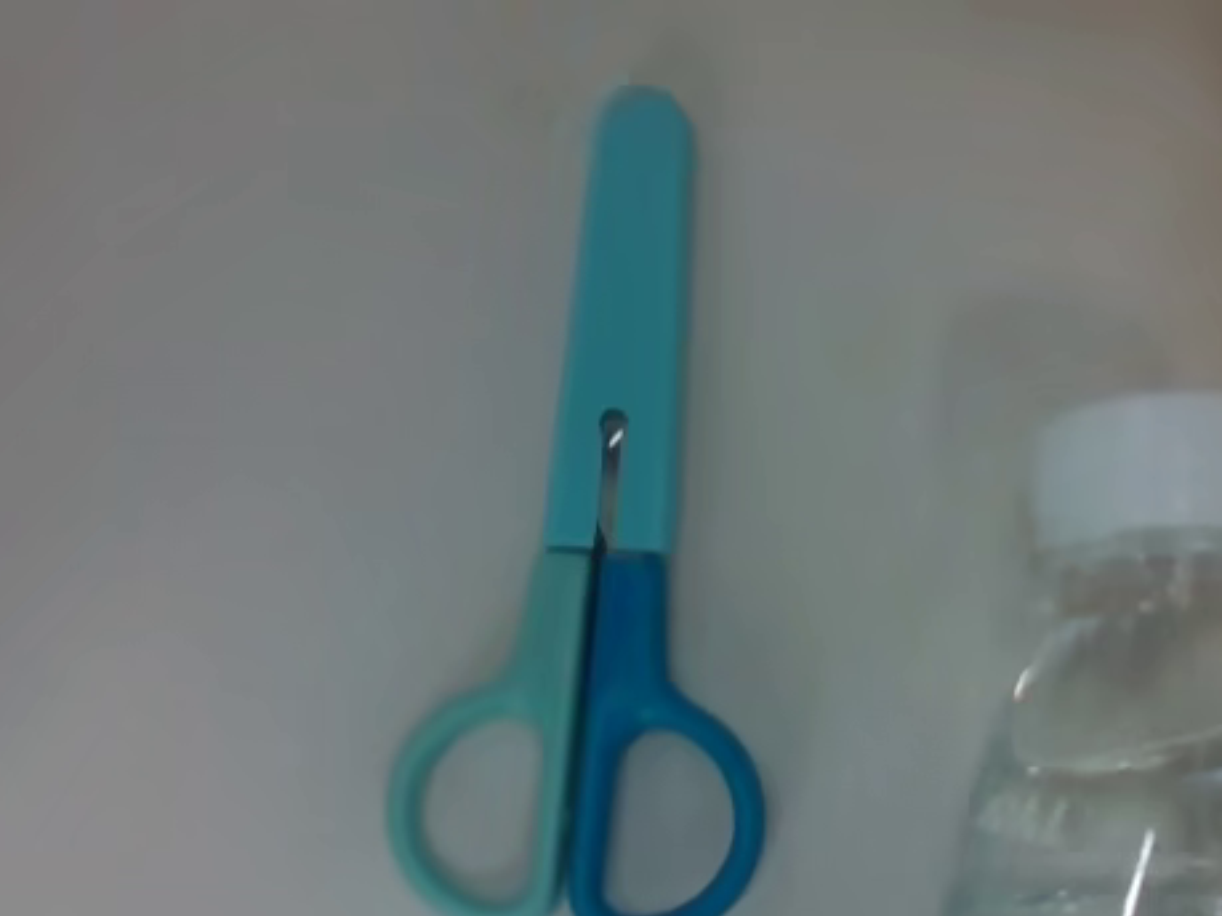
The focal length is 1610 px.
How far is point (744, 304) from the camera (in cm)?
23.4
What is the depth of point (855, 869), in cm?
22.4
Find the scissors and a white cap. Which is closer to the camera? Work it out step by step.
Scissors: pixel (581, 680), depth ≈ 22.6 cm
White cap: pixel (1175, 459), depth ≈ 19.6 cm
Comparison: 19.6 < 22.6
Closer: white cap
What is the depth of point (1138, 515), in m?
0.20
